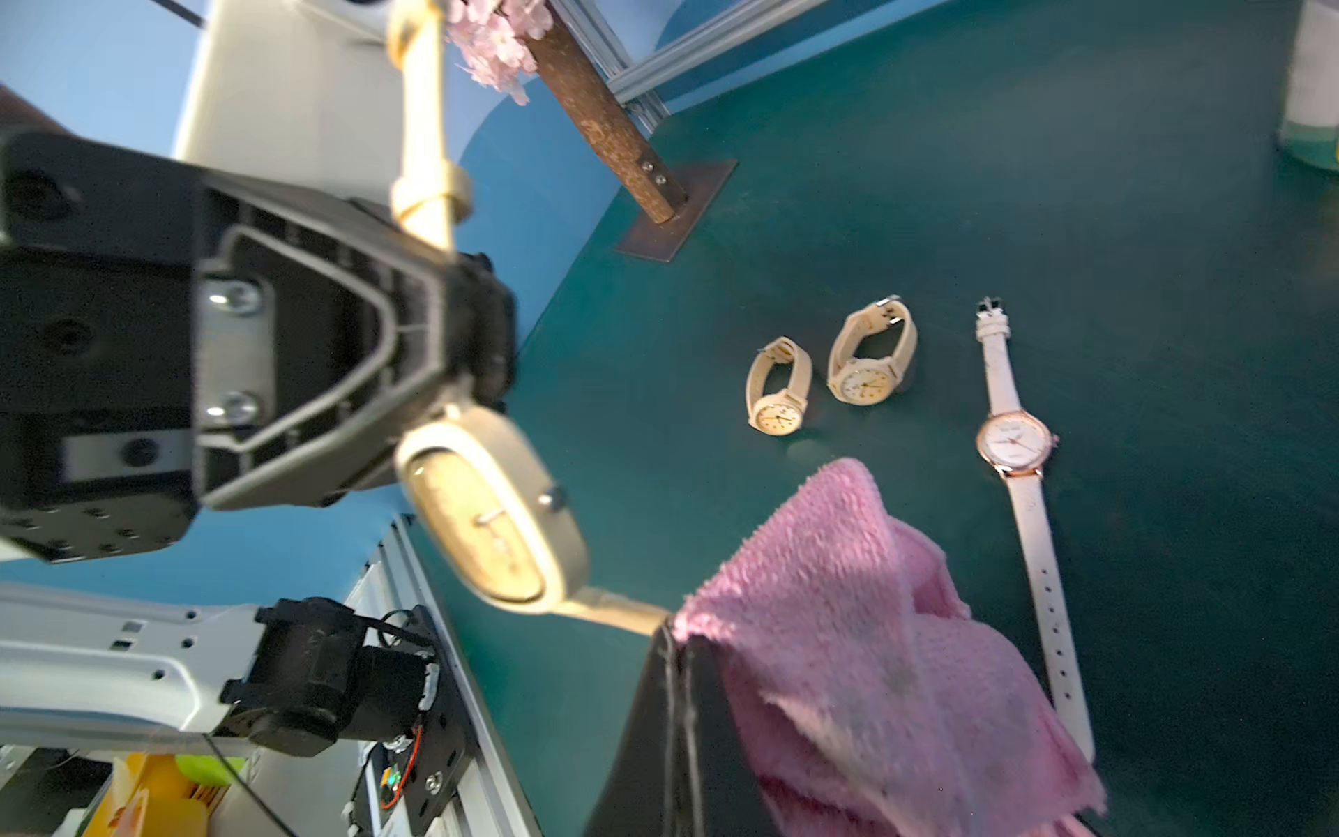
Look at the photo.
### Is the dial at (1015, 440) lost if only the right half of the frame is kept?
no

### Which side of the dial do I nudge, right or left, so it ends up farther from the middle of the image?
left

